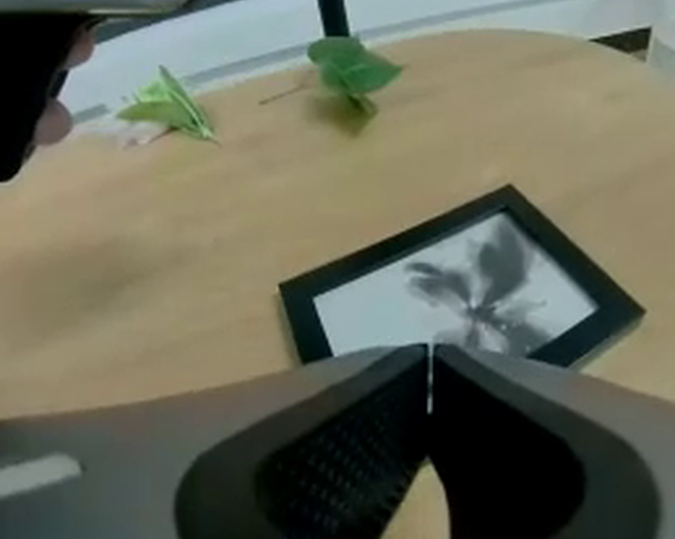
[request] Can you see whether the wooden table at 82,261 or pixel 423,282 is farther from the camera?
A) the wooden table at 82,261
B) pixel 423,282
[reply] A
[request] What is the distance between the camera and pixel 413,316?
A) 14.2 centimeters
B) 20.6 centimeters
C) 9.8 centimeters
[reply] B
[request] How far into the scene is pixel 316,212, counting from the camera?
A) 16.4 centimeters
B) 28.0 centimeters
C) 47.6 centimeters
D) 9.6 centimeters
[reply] B
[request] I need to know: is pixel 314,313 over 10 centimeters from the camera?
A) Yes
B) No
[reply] A
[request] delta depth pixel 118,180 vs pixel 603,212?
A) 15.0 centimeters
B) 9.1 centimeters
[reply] A
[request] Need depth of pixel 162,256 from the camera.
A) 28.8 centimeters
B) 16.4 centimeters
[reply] A
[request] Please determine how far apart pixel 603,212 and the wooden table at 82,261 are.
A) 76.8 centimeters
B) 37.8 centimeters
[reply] B
